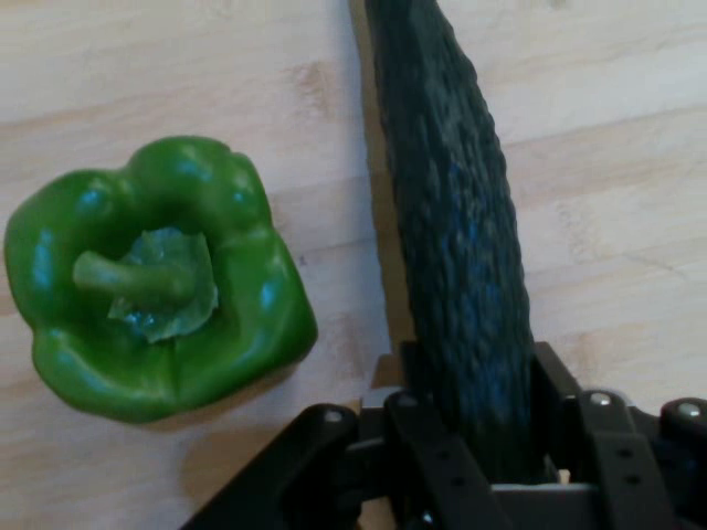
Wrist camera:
(1) what depth is the surface at column 673, row 45 at
Report lengths in cm.
Solution: Approximately 25.8 centimeters.
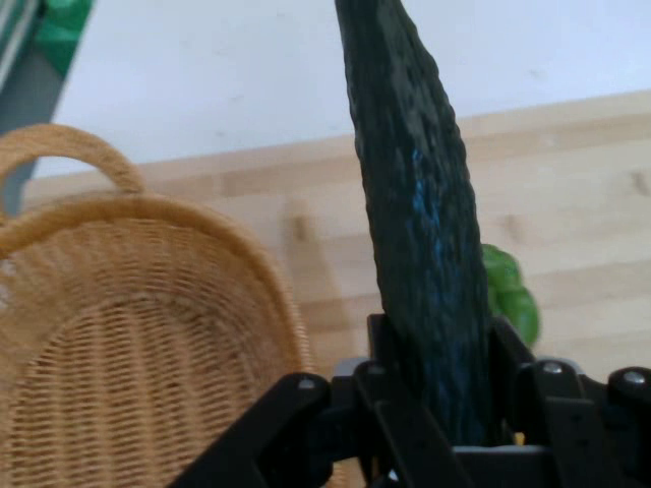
(2) what depth is the surface at column 490, row 64 at
Report lengths in cm.
Solution: Approximately 53.0 centimeters.
